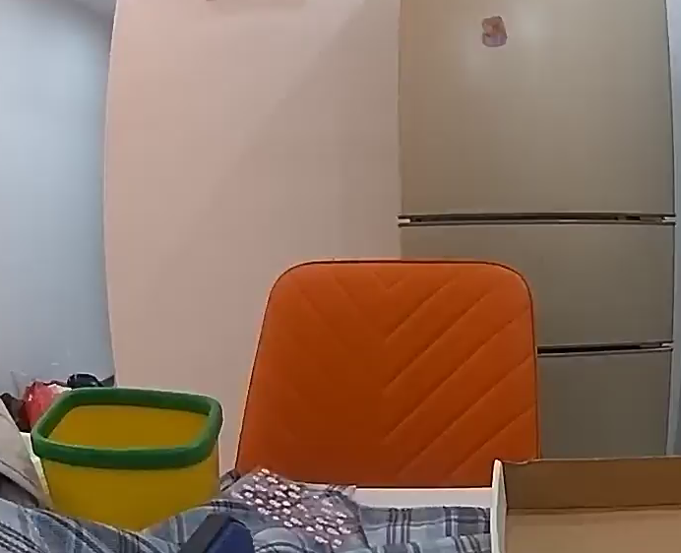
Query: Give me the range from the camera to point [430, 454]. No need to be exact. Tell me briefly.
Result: 0.67 m.
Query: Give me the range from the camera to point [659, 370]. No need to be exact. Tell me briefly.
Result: 1.02 m.
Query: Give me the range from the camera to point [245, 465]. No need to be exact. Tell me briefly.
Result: 0.75 m.
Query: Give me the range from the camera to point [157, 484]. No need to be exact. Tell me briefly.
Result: 0.36 m.
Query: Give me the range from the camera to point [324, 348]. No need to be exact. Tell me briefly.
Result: 0.74 m.
